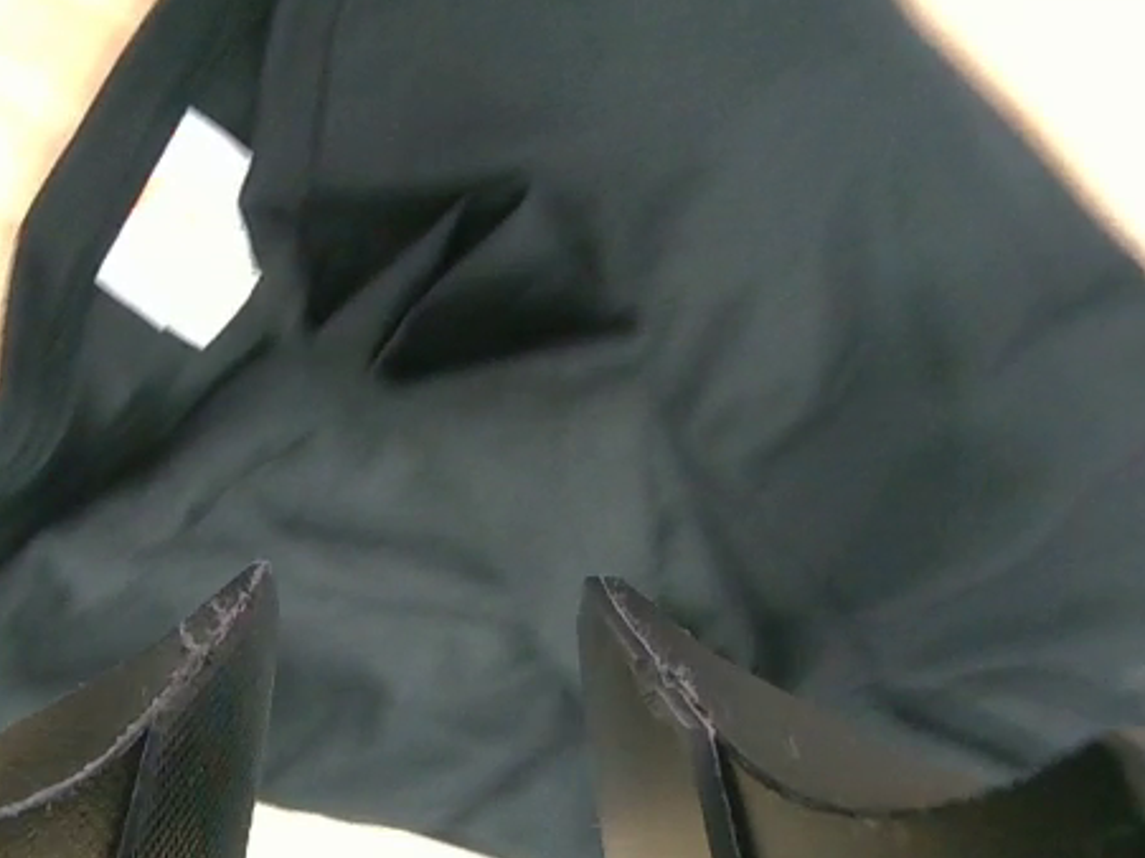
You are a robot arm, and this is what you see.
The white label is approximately 0.021 m in width.
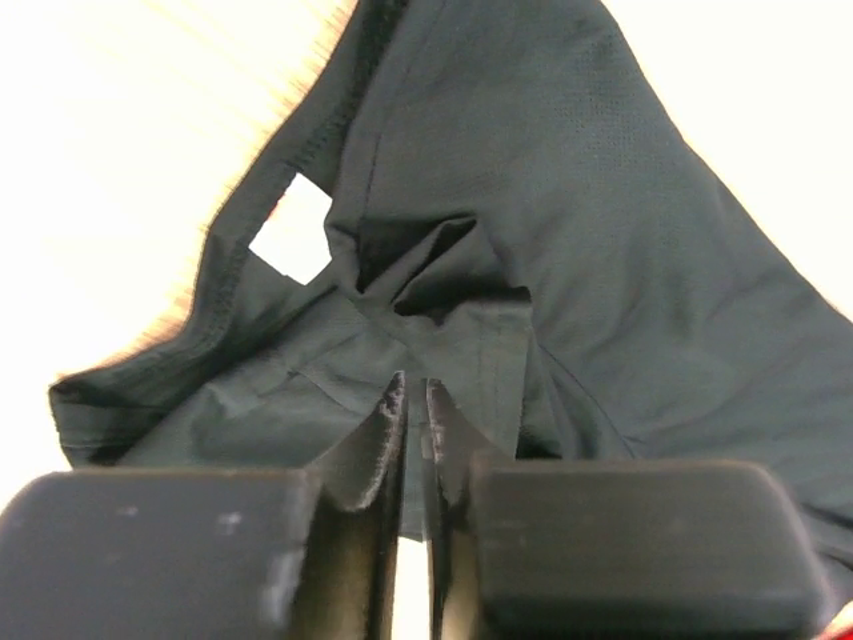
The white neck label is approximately 0.021 m in width.
